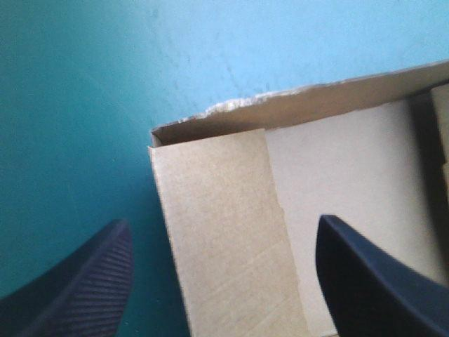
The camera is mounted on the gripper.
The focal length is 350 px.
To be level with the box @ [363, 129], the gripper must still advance 17.8 cm.
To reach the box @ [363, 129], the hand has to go right.
